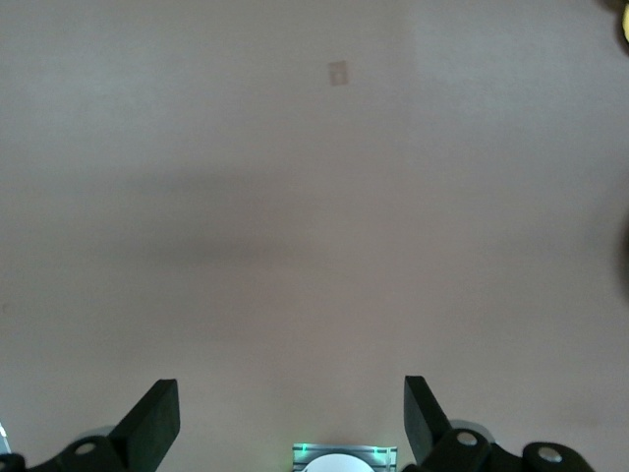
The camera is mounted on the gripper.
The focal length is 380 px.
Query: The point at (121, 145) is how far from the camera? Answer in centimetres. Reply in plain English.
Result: Around 56.0 centimeters.
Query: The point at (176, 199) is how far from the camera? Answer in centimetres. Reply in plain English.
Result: Around 57.9 centimeters.
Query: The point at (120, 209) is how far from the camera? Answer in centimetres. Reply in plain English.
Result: Around 59.2 centimeters.
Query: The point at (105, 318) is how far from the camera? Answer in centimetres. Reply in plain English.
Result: Around 65.6 centimeters.
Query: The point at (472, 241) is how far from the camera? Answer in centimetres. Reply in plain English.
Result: Around 56.5 centimeters.
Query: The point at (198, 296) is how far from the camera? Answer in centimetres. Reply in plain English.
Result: Around 62.9 centimeters.
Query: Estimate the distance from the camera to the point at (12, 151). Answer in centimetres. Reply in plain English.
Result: Roughly 57.5 centimeters.
